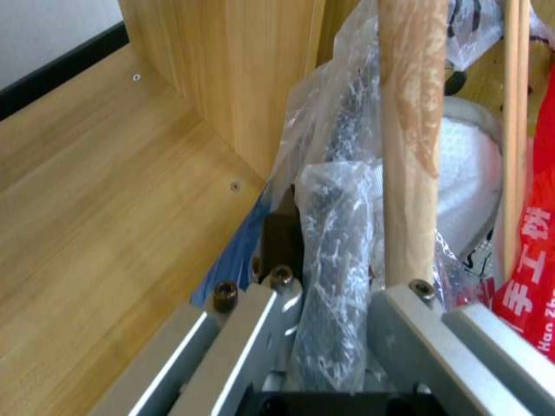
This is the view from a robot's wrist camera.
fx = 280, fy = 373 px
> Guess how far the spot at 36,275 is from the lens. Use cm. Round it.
34
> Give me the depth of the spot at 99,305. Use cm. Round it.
33
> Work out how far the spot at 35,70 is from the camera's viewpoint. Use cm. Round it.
53
